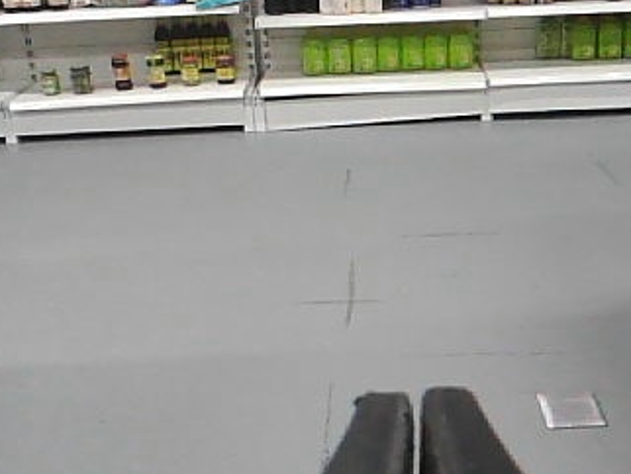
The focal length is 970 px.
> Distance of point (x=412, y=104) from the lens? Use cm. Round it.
380 cm
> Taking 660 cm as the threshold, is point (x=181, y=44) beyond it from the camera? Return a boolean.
false
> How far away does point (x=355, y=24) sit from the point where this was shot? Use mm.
3915 mm
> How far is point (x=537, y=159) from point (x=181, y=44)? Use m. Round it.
1.56 m
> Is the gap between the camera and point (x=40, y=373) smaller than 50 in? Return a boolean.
false
